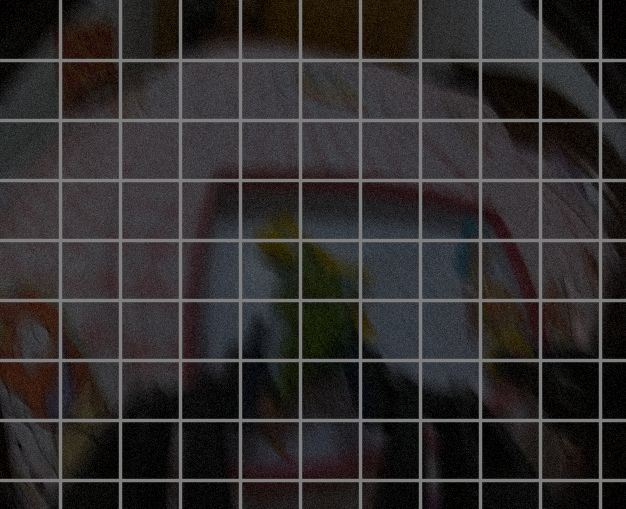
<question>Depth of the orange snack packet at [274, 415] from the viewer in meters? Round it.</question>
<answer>0.09</answer>
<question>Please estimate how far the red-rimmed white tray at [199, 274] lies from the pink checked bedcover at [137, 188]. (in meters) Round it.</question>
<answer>0.12</answer>
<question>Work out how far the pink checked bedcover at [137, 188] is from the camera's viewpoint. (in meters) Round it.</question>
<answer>0.16</answer>
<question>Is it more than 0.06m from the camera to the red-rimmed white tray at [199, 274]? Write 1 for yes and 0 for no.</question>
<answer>1</answer>
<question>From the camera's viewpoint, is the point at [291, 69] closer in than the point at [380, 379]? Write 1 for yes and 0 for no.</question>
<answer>0</answer>
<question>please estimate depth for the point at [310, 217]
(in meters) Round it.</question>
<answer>0.18</answer>
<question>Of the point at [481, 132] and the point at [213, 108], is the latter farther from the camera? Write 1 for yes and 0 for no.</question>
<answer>0</answer>
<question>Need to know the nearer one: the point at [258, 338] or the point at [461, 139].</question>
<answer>point at [258, 338]</answer>
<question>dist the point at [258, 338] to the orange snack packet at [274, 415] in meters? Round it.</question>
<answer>0.04</answer>
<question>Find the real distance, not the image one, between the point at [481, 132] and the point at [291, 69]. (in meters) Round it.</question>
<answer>0.82</answer>
